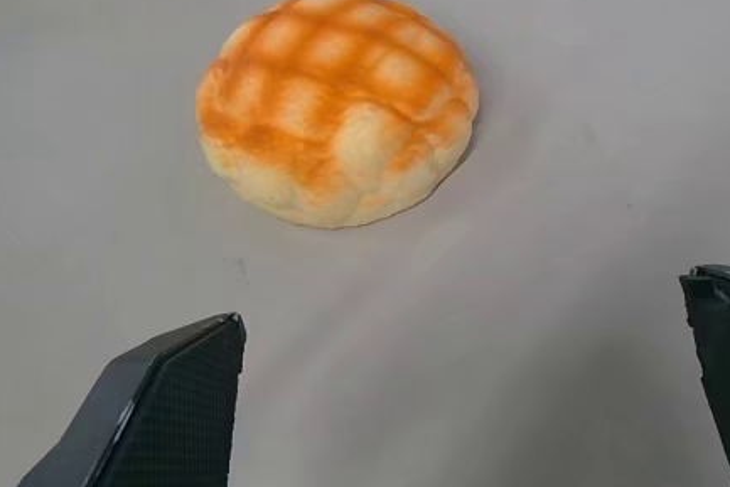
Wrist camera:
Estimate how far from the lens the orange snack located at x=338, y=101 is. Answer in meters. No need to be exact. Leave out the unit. 0.20
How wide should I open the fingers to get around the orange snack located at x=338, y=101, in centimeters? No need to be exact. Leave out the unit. 8
